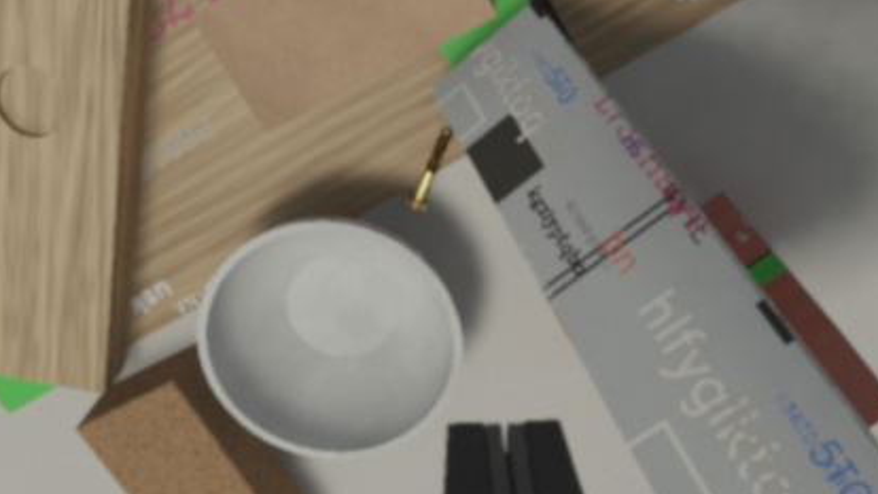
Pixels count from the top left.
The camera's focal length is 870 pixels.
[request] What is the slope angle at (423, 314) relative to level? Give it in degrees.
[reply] 43
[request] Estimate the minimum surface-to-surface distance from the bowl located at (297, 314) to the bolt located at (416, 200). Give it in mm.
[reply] 15
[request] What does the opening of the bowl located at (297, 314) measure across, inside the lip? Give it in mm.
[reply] 91
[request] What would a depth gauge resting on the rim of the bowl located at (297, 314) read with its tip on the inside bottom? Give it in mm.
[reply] 33
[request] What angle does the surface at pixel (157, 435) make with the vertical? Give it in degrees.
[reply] 90
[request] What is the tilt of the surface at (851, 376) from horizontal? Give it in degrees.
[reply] 0
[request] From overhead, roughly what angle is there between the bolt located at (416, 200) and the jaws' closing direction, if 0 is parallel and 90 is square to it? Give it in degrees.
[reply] 66
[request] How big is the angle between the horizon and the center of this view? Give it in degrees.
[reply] 68
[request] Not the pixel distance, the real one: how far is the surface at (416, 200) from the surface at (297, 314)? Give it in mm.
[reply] 70
